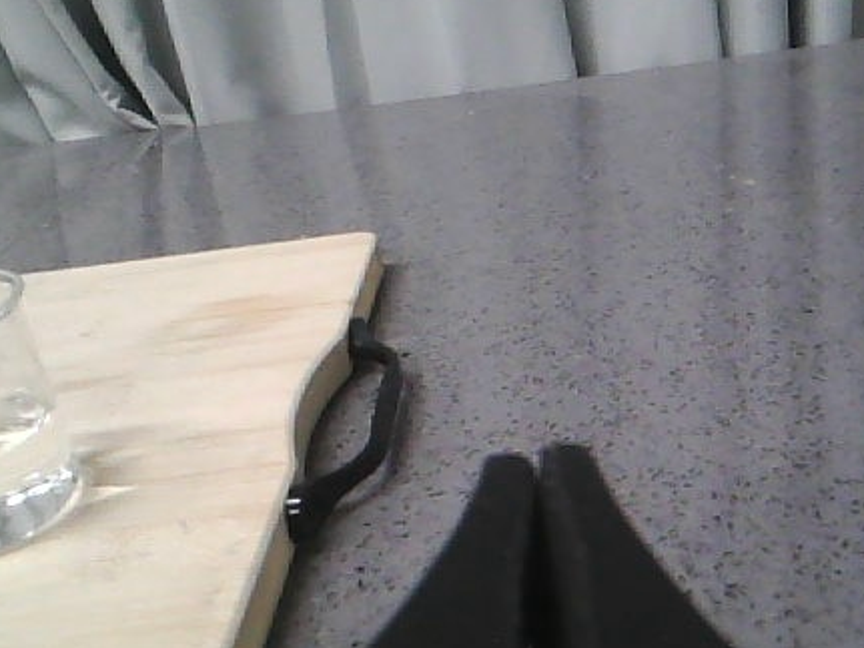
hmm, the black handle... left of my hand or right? left
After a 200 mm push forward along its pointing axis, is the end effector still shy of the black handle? no
